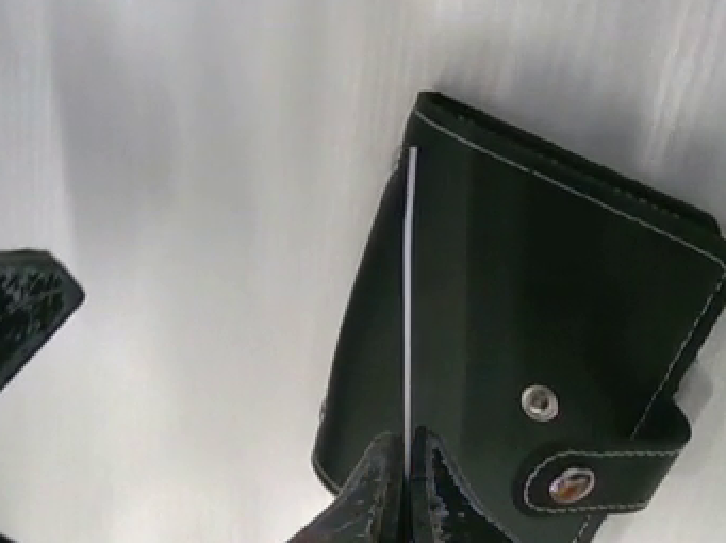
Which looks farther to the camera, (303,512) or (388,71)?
(303,512)

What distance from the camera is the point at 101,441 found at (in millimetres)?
297

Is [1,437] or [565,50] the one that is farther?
[1,437]

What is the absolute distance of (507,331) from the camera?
18.8cm

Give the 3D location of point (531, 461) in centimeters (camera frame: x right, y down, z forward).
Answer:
(3.5, 3.9, 16.7)

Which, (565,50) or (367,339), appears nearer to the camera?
(565,50)

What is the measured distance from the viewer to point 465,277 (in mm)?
190

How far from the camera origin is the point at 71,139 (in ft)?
0.854

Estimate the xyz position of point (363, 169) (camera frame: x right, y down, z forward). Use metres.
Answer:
(0.000, -0.025, 0.210)

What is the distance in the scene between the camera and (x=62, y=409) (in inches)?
11.91

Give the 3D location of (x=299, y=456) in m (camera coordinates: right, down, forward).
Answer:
(-0.019, 0.056, 0.250)

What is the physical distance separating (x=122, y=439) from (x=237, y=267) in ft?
0.297

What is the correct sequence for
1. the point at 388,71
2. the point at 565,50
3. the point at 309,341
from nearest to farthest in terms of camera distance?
the point at 565,50 → the point at 388,71 → the point at 309,341

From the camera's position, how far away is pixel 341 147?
212 millimetres

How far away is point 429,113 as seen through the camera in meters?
0.186

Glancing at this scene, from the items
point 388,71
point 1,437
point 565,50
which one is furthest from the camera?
point 1,437

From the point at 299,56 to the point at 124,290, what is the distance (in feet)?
0.331

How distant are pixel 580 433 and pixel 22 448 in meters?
0.228

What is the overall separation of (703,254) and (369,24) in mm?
93

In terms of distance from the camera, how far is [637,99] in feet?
0.562

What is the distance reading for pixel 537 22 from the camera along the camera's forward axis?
0.178 metres

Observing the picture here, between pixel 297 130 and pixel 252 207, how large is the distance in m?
0.027

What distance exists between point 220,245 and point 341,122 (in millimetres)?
56
